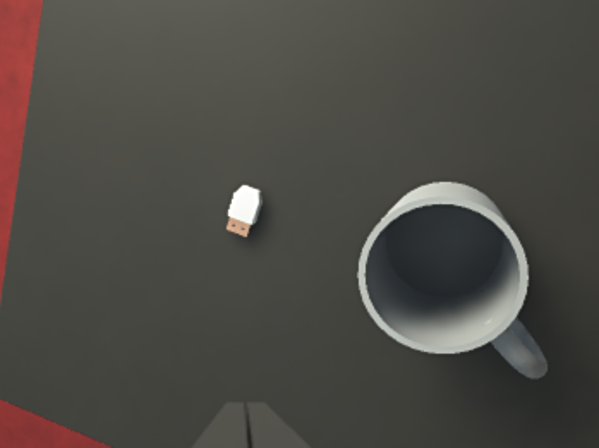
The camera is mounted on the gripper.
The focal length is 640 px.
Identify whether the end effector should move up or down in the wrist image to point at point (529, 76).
Up.
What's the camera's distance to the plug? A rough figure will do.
394 mm.
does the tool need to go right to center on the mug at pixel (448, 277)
Yes.
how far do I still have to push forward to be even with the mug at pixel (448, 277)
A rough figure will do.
238 mm.
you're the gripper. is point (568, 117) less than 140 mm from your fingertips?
No.
